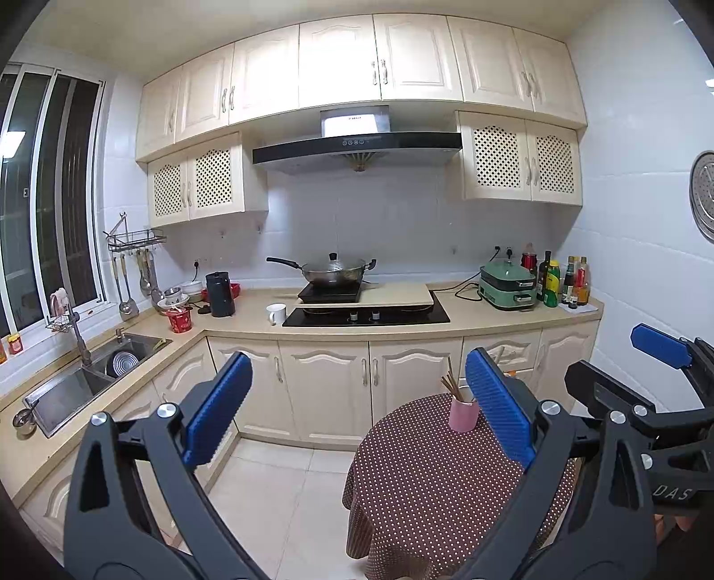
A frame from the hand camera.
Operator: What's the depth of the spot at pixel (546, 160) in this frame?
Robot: 109.2 centimeters.
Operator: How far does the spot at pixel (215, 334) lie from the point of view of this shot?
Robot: 118.5 centimeters.
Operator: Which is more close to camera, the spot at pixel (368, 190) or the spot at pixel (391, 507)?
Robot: The spot at pixel (391, 507).
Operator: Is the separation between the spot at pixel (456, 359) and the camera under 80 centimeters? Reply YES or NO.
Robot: NO.
